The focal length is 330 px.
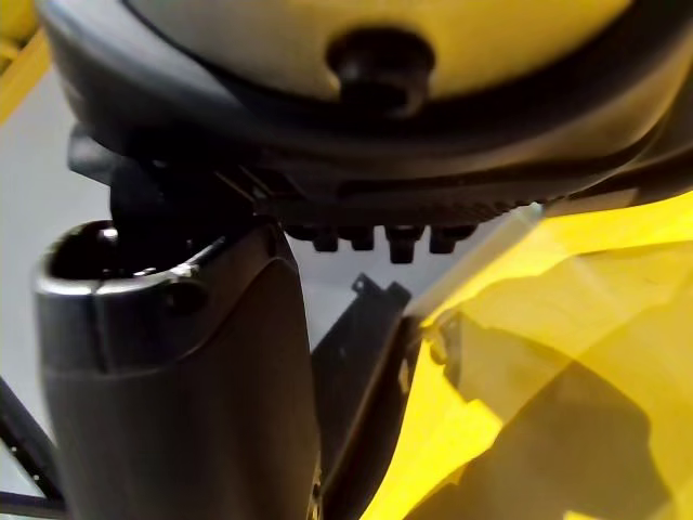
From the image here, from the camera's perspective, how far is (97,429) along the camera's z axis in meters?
0.060

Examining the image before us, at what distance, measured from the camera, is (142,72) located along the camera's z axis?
0.057 meters

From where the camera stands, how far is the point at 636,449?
0.103 m

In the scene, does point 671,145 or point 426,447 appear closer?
point 671,145

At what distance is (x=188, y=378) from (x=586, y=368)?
0.227m

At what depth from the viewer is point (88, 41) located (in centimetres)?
5.3

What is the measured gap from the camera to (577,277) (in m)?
0.168

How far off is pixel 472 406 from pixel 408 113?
190mm

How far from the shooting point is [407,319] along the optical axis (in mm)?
152

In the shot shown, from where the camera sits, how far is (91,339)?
0.038 m

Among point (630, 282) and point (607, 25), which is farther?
point (630, 282)

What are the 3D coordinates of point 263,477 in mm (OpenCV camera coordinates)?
(-17, 40, 61)

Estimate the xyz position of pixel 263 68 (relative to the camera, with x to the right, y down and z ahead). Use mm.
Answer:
(-16, -35, 59)

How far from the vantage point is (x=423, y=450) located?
0.160 m

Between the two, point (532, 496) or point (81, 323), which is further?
point (532, 496)

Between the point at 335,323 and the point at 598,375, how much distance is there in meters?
0.169

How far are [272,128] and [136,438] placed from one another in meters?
0.064
